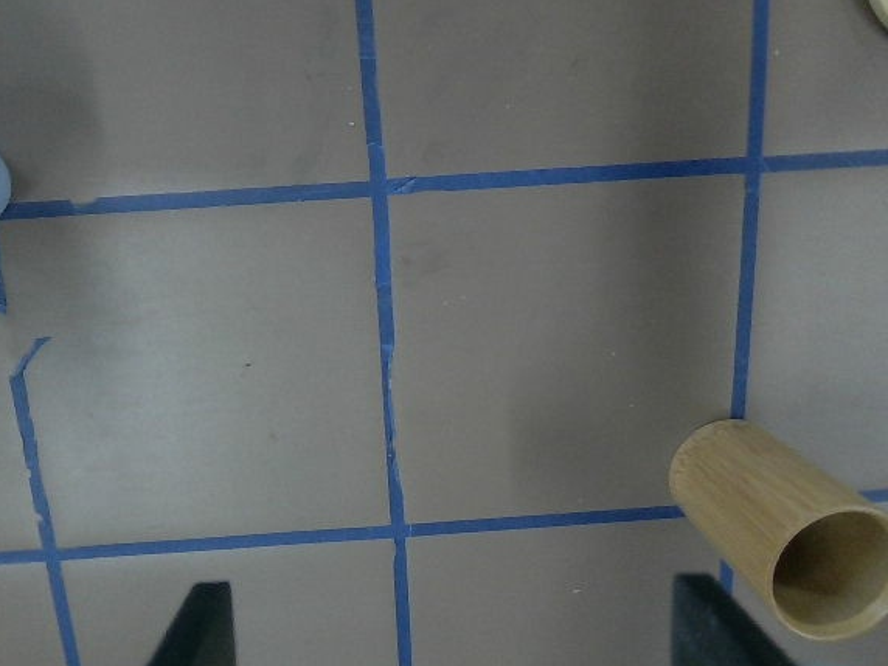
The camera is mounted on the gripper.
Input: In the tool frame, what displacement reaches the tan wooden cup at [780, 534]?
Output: right: 19.3 centimeters, down: 7.5 centimeters, forward: 21.7 centimeters
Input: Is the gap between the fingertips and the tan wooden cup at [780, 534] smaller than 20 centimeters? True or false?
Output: false
